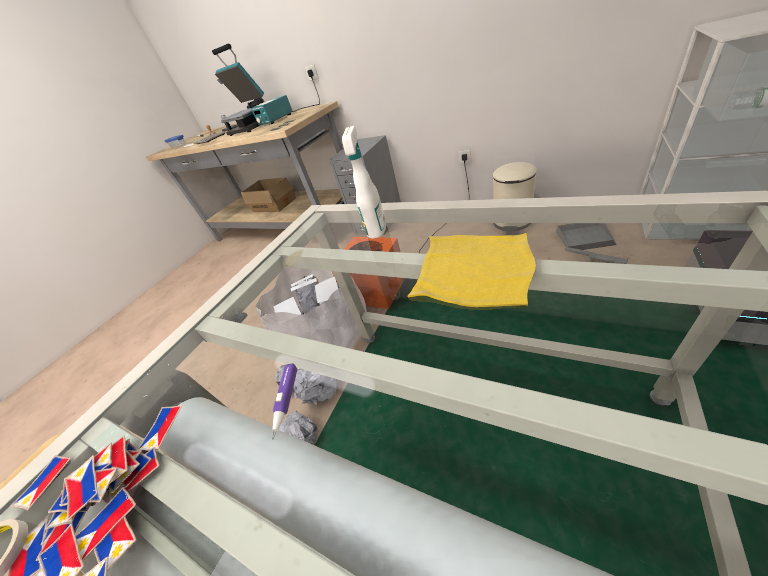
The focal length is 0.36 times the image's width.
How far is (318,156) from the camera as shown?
8.610 ft

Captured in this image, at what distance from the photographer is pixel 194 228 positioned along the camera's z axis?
2981mm

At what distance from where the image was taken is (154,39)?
8.146 feet

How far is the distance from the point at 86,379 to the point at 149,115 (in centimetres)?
217.0

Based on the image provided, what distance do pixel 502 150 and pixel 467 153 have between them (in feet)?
0.756

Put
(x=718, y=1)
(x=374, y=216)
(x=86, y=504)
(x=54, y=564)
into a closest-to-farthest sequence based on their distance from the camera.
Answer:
(x=54, y=564)
(x=86, y=504)
(x=374, y=216)
(x=718, y=1)

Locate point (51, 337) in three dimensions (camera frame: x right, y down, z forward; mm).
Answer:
(-2422, 361, 2167)

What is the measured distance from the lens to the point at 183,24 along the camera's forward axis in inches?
90.35

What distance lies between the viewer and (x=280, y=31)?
2053 mm

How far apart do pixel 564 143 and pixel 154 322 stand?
10.183ft

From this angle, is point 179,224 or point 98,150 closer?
point 98,150

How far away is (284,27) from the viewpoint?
2.026 meters

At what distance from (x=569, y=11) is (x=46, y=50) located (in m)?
3.249

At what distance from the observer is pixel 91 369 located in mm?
2006

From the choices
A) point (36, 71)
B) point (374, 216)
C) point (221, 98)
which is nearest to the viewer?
point (374, 216)

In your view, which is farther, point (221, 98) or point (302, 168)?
point (221, 98)

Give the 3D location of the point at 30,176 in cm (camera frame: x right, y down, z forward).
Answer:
(-238.0, -75.1, 200.2)

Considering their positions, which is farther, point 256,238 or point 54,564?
point 256,238

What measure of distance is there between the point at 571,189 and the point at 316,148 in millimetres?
2010

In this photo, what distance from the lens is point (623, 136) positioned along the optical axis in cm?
170.7

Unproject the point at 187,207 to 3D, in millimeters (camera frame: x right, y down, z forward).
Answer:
(-1918, -786, 2903)

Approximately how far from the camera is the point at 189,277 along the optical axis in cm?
265.6

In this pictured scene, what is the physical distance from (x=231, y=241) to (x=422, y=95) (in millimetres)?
2235
